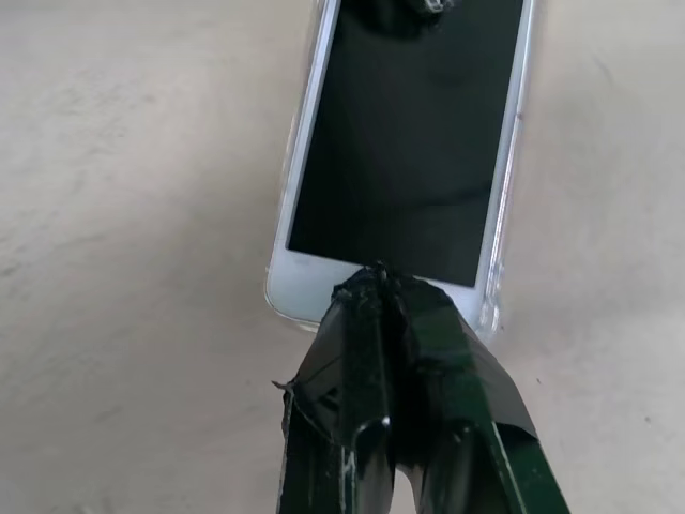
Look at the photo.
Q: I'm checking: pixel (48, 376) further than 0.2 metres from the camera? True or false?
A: False.
